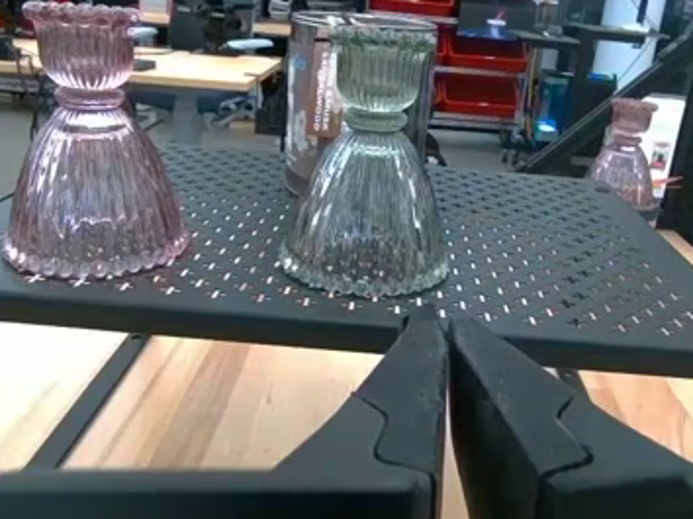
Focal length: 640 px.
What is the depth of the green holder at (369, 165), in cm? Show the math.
Actual span ≈ 9.7 cm
Edge pixels: (365, 16), (365, 296)
Span in pixels = 296 − 16 = 280 px
Depth = focal length × actual span ÷ span in pixels = 640 × 9.7 ÷ 280 = 22.2 cm
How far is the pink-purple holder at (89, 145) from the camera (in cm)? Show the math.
Actual span ≈ 9.3 cm
Edge pixels: (92, 279), (116, 8)
Span in pixels = √((116 − 92)² + (279 − 8)²) = 272 px
Depth = focal length × actual span ÷ span in pixels = 640 × 9.3 ÷ 272 = 21.9 cm
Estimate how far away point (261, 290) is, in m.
0.225
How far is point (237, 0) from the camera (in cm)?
256.9
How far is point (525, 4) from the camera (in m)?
3.578
